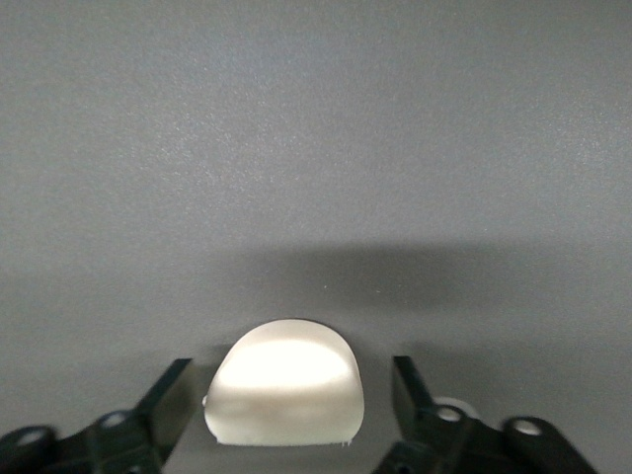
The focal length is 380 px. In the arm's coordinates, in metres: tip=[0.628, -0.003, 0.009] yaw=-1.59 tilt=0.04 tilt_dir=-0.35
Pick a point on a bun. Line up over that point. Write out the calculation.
Bun: pixel (287, 396)
Where the gripper would land: (295, 385)
Gap right in the image: about -0.001 m
Gap up in the image: about 0.003 m
Image right, in the arm's axes = (cos(yaw), sin(yaw)) = (cos(-1.59), sin(-1.59)) = (-0.019, -1.000)
Image up, in the arm's axes = (-sin(yaw), cos(yaw)) = (1.000, -0.019)
Move = gap right * image right + gap up * image up = -0.001 * (-0.019, -1.000) + 0.003 * (1.000, -0.019) = (0.003, 0.001) m
New position = tip + move = (0.628, -0.003) + (0.003, 0.001) = (0.631, -0.002) m
Distance to move = sqrt(0.003^2 + 0.001^2) = 0.003 m
Lined up before moving (within 0.02 m)? 0.003 < 0.02, so yes
